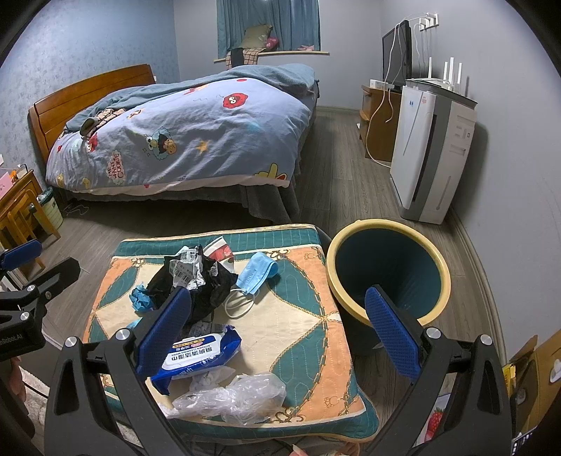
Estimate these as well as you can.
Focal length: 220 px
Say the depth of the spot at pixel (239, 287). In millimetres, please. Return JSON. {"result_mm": 365}
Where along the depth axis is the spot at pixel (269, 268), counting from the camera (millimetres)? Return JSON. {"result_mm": 367}
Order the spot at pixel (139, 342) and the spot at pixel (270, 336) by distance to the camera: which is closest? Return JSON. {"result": "spot at pixel (139, 342)"}
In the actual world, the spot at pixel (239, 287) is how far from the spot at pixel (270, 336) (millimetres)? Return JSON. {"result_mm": 102}
